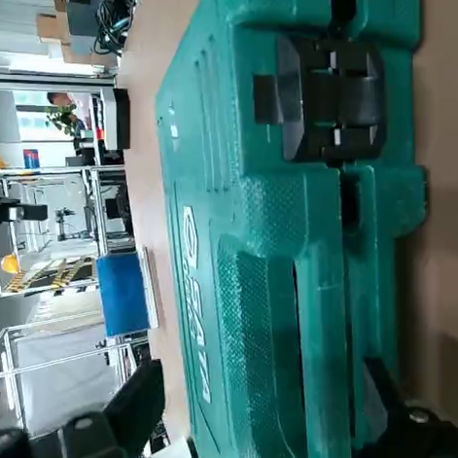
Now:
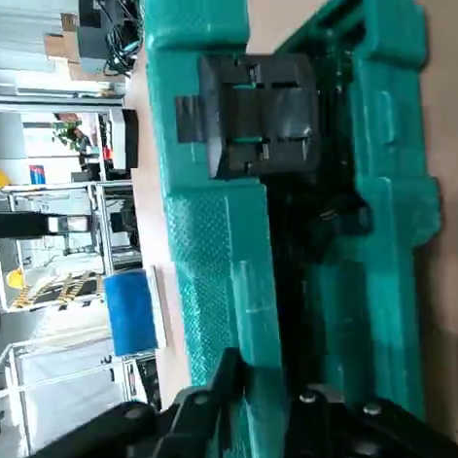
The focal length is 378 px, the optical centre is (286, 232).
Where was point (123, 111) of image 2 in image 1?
[115, 90]
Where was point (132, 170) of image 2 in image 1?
[125, 152]
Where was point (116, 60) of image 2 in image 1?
[106, 38]
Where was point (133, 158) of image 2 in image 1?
[124, 139]
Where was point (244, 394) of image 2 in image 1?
moved
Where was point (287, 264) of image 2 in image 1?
hidden
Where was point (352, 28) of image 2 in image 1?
out of view
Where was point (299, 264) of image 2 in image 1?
hidden
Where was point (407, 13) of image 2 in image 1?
out of view
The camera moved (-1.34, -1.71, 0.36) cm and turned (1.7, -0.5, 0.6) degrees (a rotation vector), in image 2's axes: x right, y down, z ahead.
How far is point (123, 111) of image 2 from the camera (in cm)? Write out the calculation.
Same point in image 1: (115, 90)
Lens distortion: small
Corrected for the turn = (115, 90) rotated by (-1.7, 0.5, -0.6) degrees = (119, 105)
Disparity in y = 105 - 111 = -6 px, too small to triangulate
Depth: about 106.7 cm
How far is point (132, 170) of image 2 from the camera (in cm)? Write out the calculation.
Same point in image 1: (125, 152)
Lens distortion: small
Corrected for the turn = (125, 152) rotated by (-1.7, 0.5, -0.6) degrees = (129, 166)
Disparity in y = 166 - 170 = -4 px, too small to triangulate
Depth: about 125.8 cm
